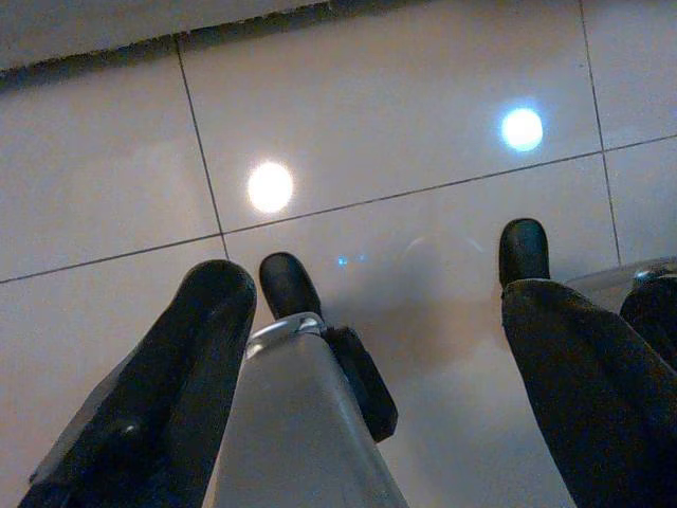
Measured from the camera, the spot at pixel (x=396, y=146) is 59.2 cm away.
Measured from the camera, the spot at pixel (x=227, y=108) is 57.9 cm away.
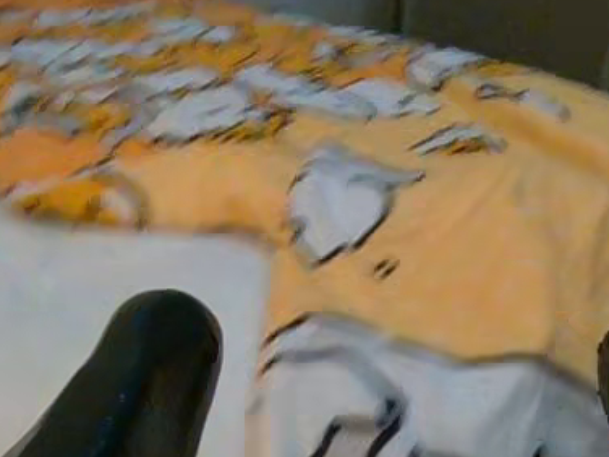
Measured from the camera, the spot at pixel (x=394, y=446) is 34.7 cm away.
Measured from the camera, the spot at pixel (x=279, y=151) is 61.6 cm away.
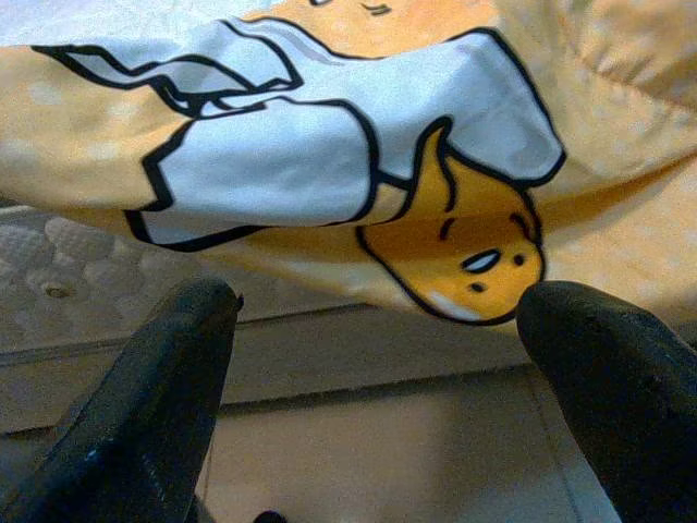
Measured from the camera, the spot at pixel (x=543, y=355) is 9.5 cm away.
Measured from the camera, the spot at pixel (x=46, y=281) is 50.1 cm away.
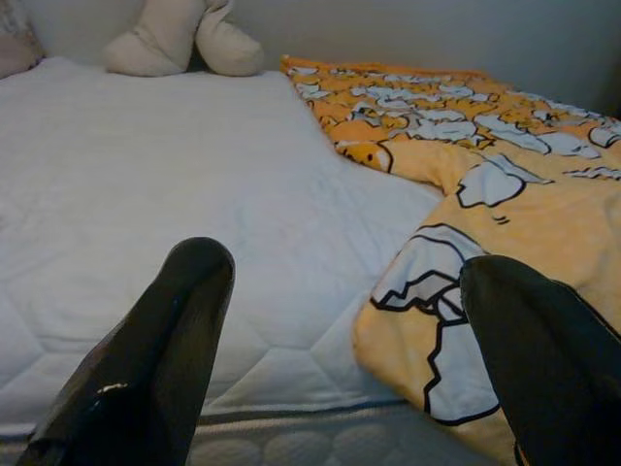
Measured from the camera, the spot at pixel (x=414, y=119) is 85.9 cm away.
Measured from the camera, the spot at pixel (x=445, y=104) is 106.0 cm away.
